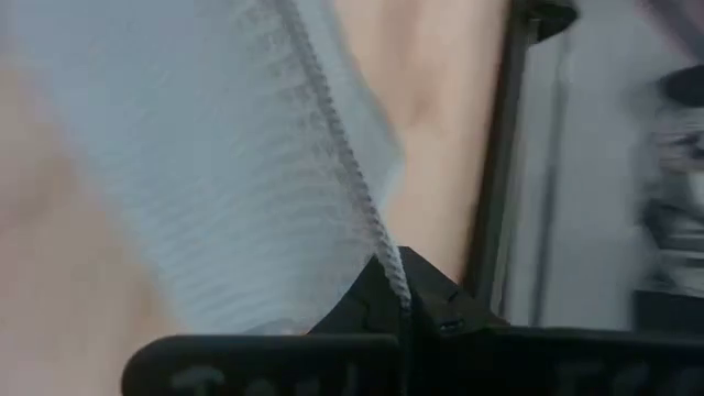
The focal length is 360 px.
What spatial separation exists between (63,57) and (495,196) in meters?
0.328

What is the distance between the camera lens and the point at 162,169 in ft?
0.675

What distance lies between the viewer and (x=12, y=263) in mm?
169

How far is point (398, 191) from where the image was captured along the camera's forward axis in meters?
0.290

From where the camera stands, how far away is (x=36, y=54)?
0.183 meters

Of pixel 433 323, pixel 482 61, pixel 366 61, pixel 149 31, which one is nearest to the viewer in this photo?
pixel 433 323

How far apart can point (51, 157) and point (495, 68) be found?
38.0cm

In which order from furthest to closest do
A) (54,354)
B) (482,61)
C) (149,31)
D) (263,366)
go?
(482,61) → (149,31) → (54,354) → (263,366)

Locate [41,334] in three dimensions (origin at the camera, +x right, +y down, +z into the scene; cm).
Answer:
(-15.1, 6.5, 17.1)

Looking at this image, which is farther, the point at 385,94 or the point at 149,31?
the point at 385,94

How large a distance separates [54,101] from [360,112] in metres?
0.187

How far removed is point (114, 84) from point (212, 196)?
0.081m

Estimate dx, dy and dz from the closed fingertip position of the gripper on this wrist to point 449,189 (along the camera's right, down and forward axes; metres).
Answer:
(0.074, -0.028, 0.209)

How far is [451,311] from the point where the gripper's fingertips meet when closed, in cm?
4.4

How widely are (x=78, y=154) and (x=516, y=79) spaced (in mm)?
393

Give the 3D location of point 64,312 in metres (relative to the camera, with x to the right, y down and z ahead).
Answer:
(-0.144, 0.056, 0.176)

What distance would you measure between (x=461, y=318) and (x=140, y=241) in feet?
0.628

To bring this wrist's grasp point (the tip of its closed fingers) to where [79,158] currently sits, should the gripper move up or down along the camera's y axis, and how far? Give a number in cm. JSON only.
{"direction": "up", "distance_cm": 4.0}

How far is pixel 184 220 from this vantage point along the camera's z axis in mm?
209

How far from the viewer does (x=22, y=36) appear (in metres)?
0.180

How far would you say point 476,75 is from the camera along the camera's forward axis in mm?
358

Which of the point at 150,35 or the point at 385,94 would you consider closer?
the point at 150,35

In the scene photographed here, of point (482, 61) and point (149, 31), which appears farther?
point (482, 61)

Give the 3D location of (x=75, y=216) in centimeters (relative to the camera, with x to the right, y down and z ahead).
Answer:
(-14.4, 0.8, 18.3)

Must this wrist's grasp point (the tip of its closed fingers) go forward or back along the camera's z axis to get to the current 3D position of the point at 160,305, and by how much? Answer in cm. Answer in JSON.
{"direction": "forward", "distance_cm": 8.8}

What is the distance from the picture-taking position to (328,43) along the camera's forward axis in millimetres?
271

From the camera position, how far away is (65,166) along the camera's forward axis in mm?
183
